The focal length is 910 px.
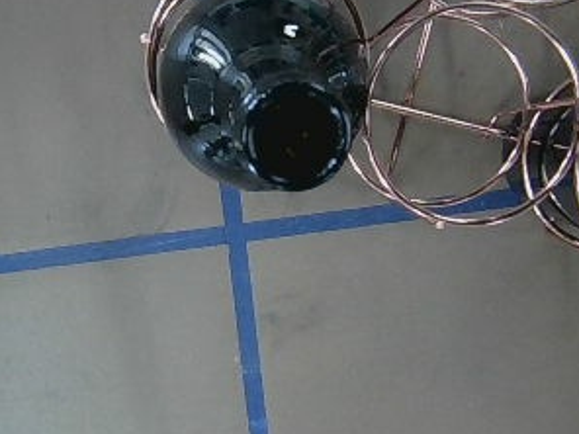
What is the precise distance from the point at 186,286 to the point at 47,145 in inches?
3.97

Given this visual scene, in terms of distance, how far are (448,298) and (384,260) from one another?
0.129 feet

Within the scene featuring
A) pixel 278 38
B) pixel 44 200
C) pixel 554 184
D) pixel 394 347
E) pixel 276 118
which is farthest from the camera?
pixel 394 347

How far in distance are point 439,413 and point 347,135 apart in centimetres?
31.1

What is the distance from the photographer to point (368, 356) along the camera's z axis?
482 mm

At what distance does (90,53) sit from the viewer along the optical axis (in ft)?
1.46

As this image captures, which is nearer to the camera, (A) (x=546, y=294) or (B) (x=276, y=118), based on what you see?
(B) (x=276, y=118)

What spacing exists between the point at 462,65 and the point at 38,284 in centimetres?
24.1

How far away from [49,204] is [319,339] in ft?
0.51

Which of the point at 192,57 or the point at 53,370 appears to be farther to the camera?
the point at 53,370

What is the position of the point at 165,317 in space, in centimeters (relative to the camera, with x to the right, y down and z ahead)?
(-6.4, 5.2, 46.7)

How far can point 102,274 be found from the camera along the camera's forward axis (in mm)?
461

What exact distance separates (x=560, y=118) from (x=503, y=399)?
0.16m

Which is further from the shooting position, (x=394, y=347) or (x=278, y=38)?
(x=394, y=347)

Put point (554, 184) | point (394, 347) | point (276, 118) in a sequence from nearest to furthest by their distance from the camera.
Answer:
1. point (276, 118)
2. point (554, 184)
3. point (394, 347)

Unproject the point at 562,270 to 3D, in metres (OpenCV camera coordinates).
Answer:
(0.140, 0.028, 0.489)

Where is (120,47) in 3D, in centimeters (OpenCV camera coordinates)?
(-8.4, -8.4, 44.7)

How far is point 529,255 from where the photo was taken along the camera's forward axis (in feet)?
1.59

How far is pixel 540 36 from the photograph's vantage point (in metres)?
0.47

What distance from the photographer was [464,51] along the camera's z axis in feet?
1.52

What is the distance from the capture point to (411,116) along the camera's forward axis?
1.520 ft

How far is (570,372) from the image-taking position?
49.6cm

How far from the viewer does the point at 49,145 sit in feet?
1.47
